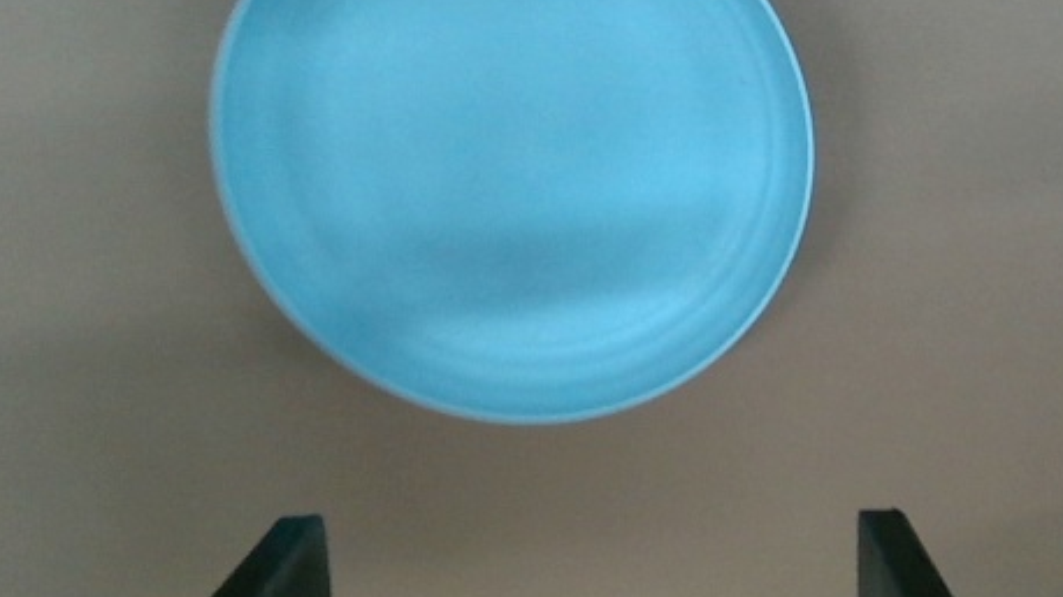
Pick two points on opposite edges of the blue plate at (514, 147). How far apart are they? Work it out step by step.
Physical size ~ 20.5 cm
Edges: (212, 138), (811, 138)
Apparent size = 811 - 212 = 599 px
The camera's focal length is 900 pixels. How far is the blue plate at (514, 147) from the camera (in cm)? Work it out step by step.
Depth = focal length * physical size / apparent size = 900 * 20.5 / 599 = 30.8 cm
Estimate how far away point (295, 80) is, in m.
0.308
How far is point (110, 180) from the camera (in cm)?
32.5
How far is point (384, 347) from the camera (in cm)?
33.9
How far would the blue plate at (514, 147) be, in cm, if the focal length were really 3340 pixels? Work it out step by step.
Depth = focal length * physical size / apparent size = 3340 * 20.5 / 599 = 114.3 cm
